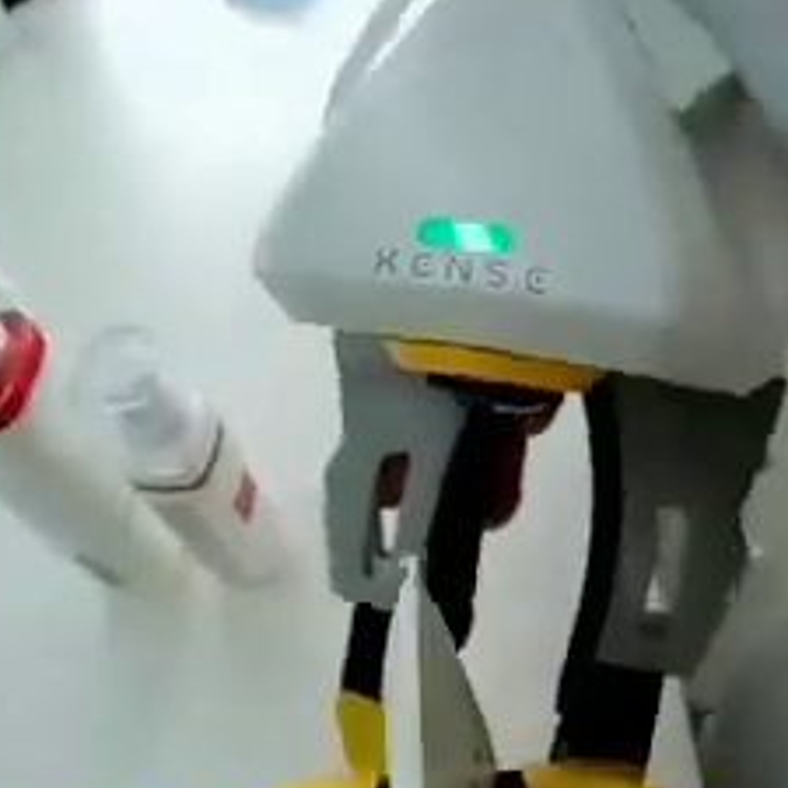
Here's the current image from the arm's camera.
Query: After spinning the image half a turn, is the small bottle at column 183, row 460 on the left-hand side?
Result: no
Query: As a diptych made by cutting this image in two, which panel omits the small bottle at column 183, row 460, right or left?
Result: right
